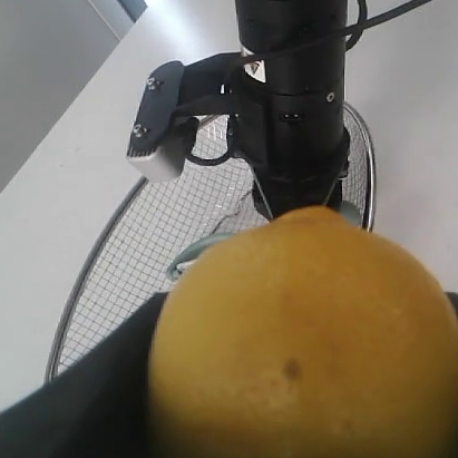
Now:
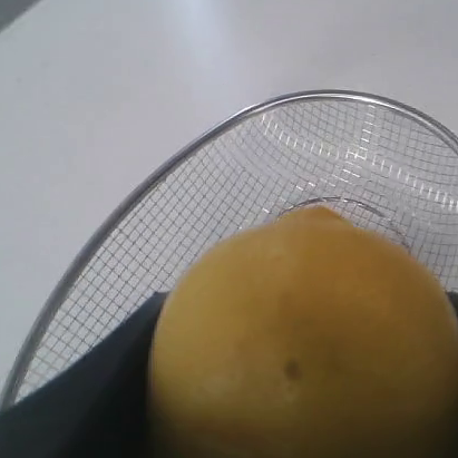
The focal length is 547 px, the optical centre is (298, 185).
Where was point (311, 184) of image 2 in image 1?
hidden
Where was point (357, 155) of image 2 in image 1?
hidden
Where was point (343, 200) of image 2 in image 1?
hidden
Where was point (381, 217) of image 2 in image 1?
hidden
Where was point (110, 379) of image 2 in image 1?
on the gripper
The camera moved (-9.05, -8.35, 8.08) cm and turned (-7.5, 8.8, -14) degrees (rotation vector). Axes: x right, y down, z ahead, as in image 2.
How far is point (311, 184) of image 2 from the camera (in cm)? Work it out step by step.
Match in image 1: hidden, so can't triangulate
Depth ~ 37.4 cm
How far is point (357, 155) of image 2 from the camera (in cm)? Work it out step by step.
Match in image 1: hidden, so can't triangulate
Depth ~ 35.2 cm
